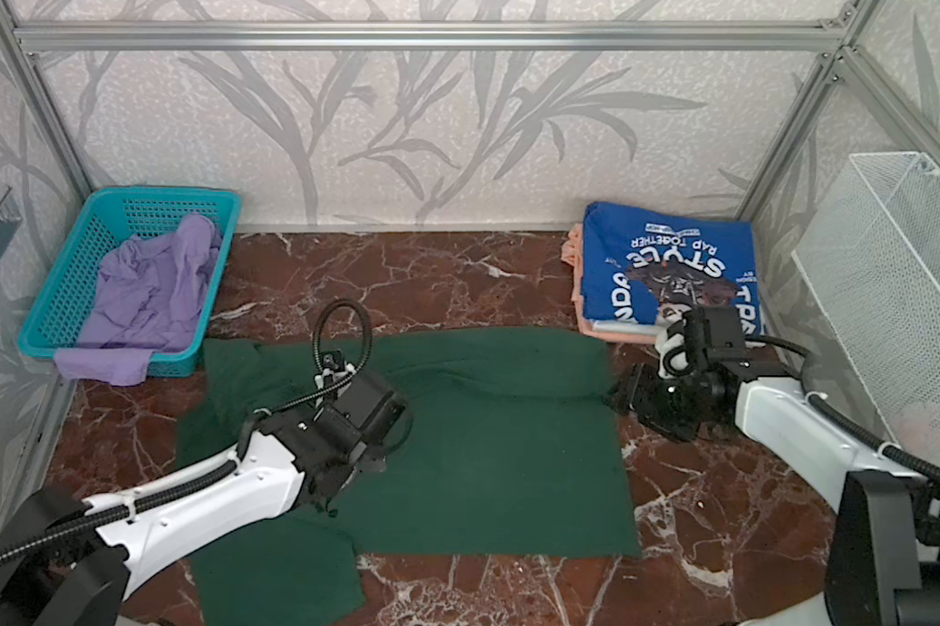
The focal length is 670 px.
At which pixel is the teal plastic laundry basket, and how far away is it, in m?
(61, 319), 1.039 m
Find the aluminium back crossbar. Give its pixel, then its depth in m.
(778, 37), 0.969 m
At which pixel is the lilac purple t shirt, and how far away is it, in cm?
(151, 294), 112.2 cm
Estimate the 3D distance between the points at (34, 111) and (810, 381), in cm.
130.9
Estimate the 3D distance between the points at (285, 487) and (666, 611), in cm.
54.6
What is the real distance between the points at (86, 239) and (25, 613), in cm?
79.3
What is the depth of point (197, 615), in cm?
82.0
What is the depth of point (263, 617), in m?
0.82
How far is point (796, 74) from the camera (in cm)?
104.9
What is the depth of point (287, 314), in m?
1.12
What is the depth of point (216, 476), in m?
0.53
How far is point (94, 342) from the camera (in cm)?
106.3
